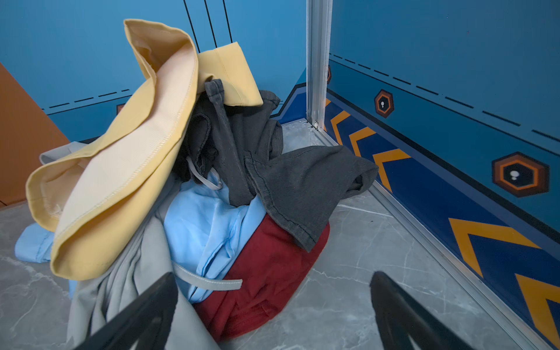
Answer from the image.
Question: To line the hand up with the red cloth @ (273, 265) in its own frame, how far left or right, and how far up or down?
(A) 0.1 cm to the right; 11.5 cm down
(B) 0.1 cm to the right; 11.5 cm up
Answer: A

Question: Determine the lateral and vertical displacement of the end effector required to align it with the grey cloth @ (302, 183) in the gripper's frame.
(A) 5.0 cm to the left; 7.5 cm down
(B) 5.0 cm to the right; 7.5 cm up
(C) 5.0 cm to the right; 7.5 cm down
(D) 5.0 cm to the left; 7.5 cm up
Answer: C

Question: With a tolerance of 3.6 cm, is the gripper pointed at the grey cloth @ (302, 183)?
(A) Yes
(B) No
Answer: B

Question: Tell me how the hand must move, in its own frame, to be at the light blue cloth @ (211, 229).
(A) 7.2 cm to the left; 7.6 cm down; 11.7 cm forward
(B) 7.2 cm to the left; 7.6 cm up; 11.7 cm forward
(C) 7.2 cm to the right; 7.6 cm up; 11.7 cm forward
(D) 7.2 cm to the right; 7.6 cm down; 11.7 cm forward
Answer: A

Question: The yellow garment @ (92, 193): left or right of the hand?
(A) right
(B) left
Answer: B

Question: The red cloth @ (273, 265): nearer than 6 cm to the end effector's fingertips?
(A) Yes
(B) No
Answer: B

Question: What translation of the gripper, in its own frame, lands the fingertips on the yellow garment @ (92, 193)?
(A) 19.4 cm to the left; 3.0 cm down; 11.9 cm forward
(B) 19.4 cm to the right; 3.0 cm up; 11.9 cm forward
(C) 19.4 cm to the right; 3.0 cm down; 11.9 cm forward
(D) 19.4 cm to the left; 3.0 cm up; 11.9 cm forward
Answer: A

